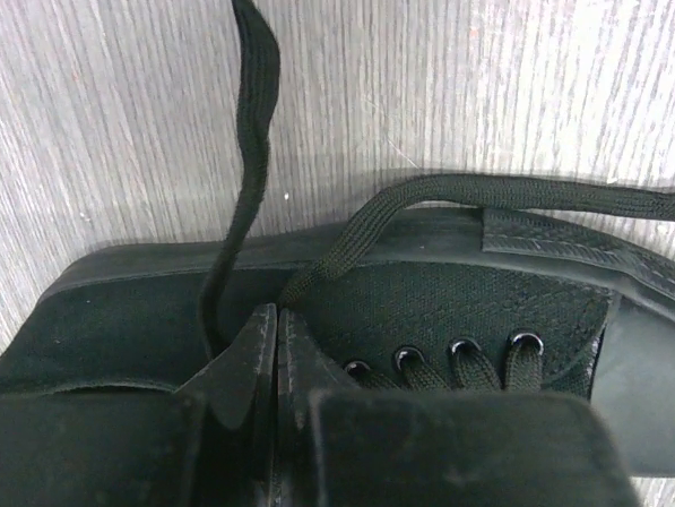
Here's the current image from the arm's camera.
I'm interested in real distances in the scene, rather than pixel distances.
Point 77,490 lies at a distance from point 491,237 of about 137 millimetres.
Point 482,101 lies at a distance from point 597,89 of about 31 millimetres.
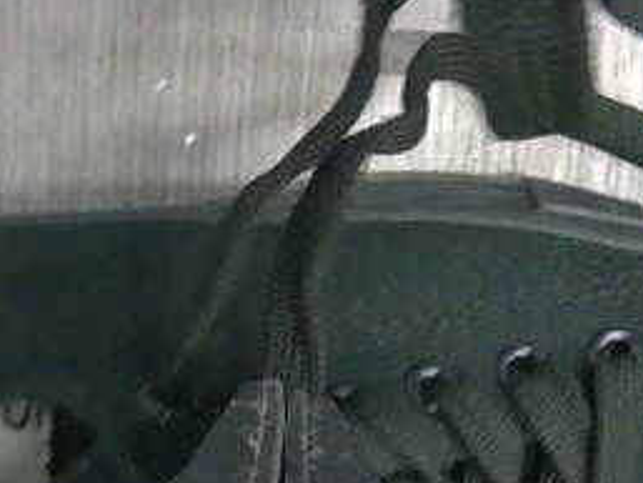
Point 416,178 lies at a distance from point 576,349 of about 50 millimetres.
Point 579,216 lies at a distance from point 113,231 of about 83 millimetres.
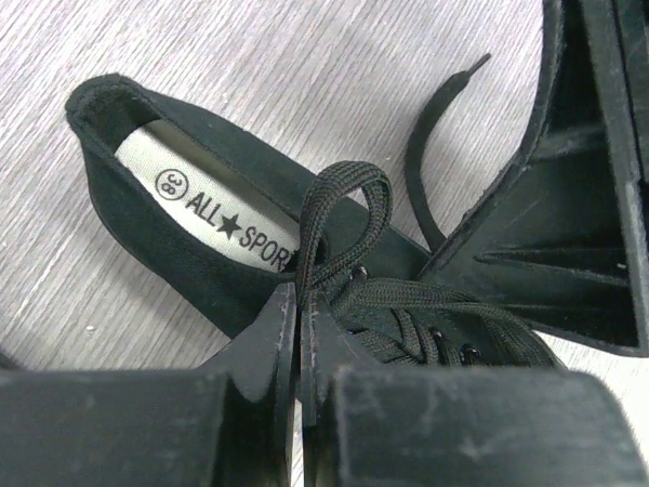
Point 240,197 lies at a distance from point 199,65 of about 82 millimetres.
Point 619,344 lies at a distance from point 492,421 of about 127 millimetres.
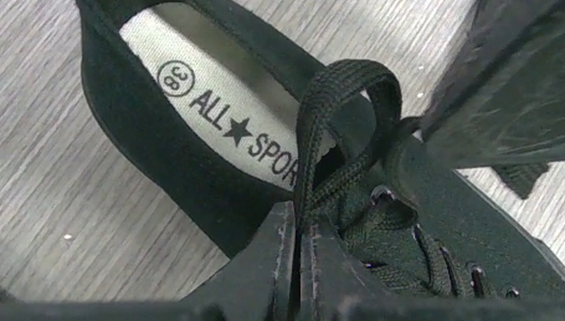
Point 200,77 lies at a distance from point 128,115 of about 33 millimetres.
Point 8,250 lies at a distance from point 1,60 of about 70 millimetres.
